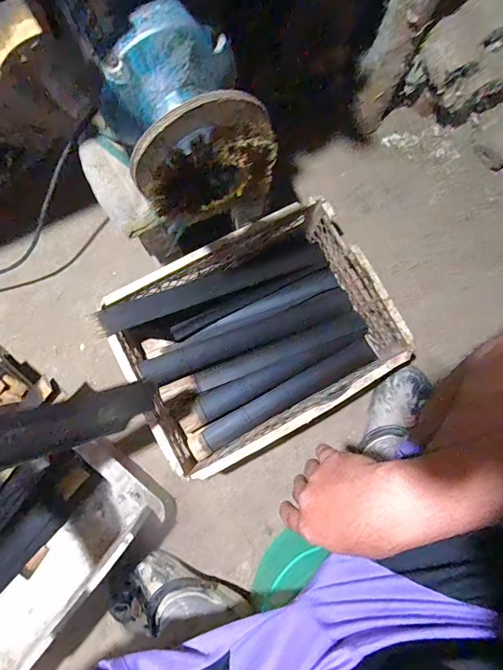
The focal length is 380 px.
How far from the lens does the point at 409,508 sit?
26.9cm

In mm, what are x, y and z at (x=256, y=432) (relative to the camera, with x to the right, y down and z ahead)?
(8, 155, 605)

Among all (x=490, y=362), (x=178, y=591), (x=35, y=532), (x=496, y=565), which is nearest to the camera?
(x=496, y=565)

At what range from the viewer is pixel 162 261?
0.652 metres

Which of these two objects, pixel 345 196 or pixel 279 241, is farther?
pixel 345 196

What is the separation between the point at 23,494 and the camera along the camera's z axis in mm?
627

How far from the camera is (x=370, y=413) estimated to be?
26.91 inches

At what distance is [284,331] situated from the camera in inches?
29.27

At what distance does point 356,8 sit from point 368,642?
31.71 inches

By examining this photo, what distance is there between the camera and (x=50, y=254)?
29.30 inches

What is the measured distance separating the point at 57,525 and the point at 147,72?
0.684m

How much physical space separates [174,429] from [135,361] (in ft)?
0.433

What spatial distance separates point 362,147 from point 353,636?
31.47 inches

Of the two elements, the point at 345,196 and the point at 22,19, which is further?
the point at 345,196

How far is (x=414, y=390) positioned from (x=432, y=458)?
42.2cm

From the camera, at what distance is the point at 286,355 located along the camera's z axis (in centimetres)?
74.9

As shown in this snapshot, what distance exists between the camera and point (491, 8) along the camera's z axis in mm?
623

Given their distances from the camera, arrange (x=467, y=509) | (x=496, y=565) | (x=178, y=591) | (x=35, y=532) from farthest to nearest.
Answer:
(x=35, y=532)
(x=178, y=591)
(x=496, y=565)
(x=467, y=509)

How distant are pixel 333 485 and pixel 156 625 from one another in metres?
0.430

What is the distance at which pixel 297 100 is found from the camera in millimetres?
691

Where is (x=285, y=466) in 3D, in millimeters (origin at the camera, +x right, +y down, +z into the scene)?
(63, 244, 709)

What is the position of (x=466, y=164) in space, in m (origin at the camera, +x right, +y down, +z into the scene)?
(0.444, -0.353, 0.791)

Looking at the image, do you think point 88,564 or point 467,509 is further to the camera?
point 88,564
